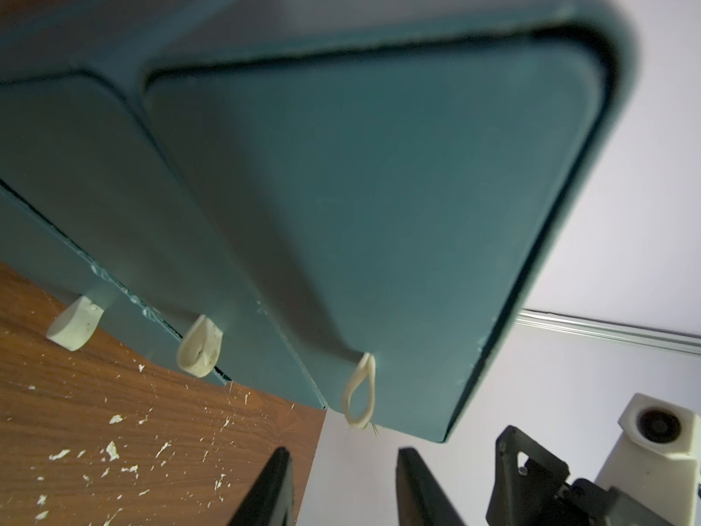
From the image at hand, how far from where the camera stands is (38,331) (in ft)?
0.52

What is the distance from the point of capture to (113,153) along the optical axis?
63mm

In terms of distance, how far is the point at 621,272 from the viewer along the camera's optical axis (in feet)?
1.92

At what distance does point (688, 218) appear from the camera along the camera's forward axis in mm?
467

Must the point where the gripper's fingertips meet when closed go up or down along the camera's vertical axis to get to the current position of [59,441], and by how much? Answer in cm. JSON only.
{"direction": "down", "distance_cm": 4.7}

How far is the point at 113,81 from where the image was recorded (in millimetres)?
53

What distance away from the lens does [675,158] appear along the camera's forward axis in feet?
1.33

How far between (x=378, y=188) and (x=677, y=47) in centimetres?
46.4

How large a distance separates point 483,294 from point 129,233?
0.330 feet

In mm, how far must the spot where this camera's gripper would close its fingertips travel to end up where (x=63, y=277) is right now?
153

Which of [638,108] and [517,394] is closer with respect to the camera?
[638,108]

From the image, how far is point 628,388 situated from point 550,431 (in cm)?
19.5

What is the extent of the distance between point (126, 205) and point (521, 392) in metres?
0.81

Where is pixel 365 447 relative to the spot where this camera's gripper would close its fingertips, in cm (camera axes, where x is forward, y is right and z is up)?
(57.1, 3.7, -34.7)

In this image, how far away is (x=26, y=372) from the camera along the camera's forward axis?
0.15m

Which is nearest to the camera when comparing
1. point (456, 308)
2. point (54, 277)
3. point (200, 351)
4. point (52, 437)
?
point (456, 308)

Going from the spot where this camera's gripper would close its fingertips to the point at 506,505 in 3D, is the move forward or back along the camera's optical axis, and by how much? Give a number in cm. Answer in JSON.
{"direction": "forward", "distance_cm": 8.9}

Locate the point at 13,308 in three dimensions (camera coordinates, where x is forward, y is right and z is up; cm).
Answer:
(14.9, -17.8, -2.2)

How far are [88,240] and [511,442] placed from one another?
0.791ft

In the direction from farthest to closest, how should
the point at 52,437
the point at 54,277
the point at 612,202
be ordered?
the point at 612,202 > the point at 52,437 > the point at 54,277

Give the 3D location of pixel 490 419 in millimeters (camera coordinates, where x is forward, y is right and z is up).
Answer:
(661, 318, -337)

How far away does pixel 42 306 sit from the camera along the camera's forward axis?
0.16 metres

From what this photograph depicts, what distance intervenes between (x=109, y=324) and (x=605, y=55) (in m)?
0.23

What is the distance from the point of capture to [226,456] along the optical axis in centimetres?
33.8

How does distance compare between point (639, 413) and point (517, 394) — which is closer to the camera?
point (639, 413)

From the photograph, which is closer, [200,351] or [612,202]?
[200,351]

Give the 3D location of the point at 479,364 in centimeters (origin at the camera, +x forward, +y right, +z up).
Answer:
(9.1, 4.0, -3.0)
